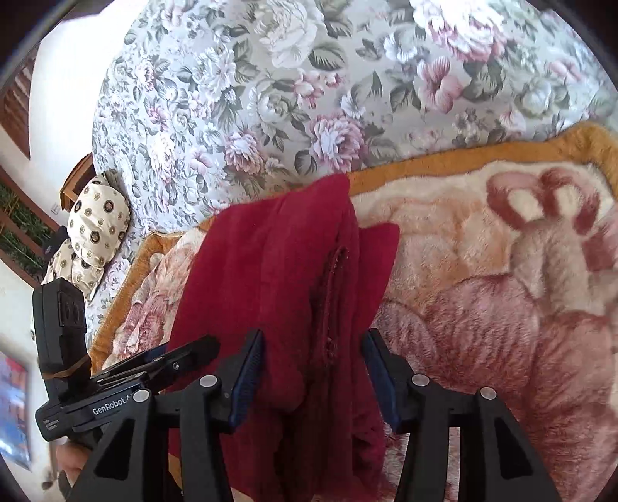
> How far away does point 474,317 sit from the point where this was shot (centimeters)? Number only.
12.4
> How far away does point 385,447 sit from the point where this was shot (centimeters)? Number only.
10.3
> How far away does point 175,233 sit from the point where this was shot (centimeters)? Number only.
56.6
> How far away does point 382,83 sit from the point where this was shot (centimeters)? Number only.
20.2
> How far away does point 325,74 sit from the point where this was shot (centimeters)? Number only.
22.0
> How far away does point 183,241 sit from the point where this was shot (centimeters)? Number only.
45.7
